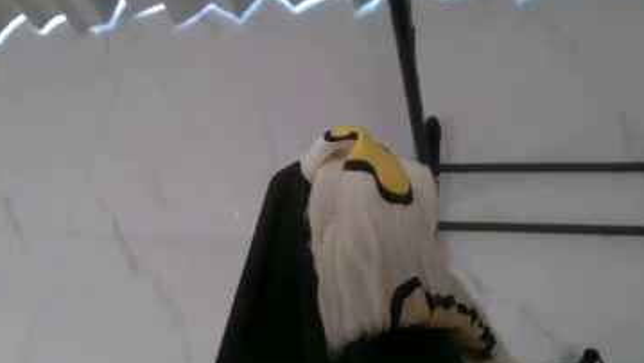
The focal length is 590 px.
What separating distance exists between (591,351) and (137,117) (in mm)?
1216

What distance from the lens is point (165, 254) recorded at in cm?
136.5

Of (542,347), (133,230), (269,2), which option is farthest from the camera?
(269,2)

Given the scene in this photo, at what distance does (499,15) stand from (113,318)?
119.3cm

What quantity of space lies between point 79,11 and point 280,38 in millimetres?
664

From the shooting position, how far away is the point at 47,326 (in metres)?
1.322

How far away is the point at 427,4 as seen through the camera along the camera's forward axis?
1.567m

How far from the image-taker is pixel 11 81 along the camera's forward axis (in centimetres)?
175.8

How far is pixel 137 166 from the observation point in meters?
1.510

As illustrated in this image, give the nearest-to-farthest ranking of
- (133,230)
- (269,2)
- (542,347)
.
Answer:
1. (542,347)
2. (133,230)
3. (269,2)

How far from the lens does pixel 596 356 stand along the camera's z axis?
108.0 cm

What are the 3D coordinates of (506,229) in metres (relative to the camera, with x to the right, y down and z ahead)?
(0.378, 0.100, 1.241)

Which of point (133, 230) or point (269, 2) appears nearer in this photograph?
point (133, 230)

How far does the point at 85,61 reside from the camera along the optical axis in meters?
1.732

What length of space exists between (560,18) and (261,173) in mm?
810

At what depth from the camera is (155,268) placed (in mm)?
1351

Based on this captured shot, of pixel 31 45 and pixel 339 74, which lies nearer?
pixel 339 74

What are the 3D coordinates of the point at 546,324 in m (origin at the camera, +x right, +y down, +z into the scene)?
(0.420, 0.271, 1.134)

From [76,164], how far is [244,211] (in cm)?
53.9

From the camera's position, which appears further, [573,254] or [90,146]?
[90,146]

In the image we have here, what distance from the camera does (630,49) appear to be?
1.383m

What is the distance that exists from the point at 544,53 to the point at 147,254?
105.6 centimetres

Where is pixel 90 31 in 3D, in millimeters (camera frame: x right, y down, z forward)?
(-734, -475, 1786)
